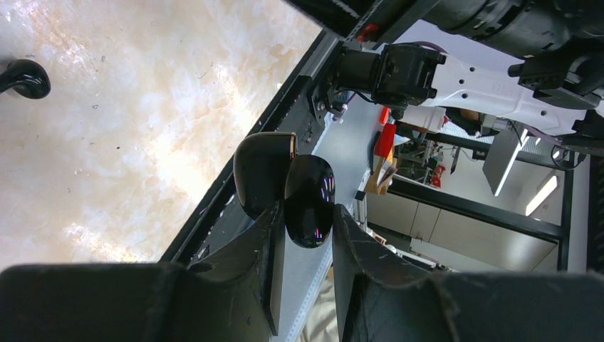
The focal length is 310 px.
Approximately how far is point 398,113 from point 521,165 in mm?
4456

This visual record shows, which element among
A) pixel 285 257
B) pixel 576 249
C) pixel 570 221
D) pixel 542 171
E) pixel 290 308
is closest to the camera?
pixel 285 257

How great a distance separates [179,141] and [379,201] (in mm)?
4395

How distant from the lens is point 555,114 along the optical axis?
15.48 inches

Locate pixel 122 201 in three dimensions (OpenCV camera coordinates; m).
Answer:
(-0.132, 0.022, 0.219)

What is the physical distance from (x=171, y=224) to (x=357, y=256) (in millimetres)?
228

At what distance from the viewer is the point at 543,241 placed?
12.493ft

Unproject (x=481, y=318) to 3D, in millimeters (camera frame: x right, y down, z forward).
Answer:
(18, 15, 31)

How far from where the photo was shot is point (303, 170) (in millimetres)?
128

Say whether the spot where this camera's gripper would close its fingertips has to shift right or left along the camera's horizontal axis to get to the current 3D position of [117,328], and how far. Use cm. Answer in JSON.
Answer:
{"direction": "left", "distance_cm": 1.9}

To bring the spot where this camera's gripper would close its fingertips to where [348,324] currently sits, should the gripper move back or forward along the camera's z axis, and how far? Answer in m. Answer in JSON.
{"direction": "back", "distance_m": 0.068}

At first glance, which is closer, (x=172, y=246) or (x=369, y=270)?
(x=369, y=270)

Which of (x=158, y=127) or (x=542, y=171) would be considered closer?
(x=158, y=127)

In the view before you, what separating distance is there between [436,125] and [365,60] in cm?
69.2

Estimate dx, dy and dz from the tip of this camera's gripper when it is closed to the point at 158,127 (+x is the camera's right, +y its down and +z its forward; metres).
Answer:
(-0.111, -0.052, 0.081)

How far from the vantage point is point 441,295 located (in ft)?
0.113

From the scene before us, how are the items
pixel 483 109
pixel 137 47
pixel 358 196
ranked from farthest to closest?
pixel 358 196, pixel 483 109, pixel 137 47

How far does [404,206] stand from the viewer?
4.349 m

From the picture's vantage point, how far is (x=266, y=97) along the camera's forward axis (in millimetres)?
351

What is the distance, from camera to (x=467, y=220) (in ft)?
13.417

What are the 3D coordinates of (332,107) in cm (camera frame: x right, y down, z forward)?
(4.3, -10.4, 50.8)

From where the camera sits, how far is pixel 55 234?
0.184 meters

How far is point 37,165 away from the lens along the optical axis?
0.166 metres

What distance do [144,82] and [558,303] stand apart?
236 mm

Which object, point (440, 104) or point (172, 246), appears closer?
point (172, 246)

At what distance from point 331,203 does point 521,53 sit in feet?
0.602

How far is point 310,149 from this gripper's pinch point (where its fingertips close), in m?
0.348
